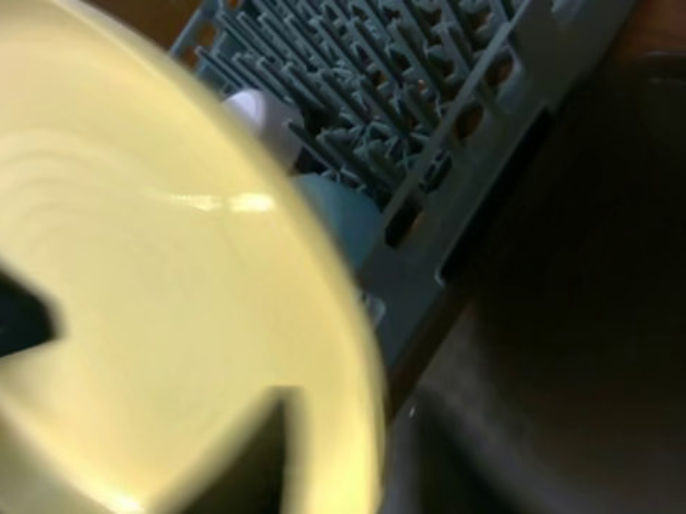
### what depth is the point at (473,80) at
28.8 cm

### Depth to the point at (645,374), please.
25.5 cm

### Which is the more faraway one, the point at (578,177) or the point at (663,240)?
The point at (578,177)

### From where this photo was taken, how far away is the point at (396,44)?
47.3 cm

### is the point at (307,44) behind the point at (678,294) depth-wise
Yes

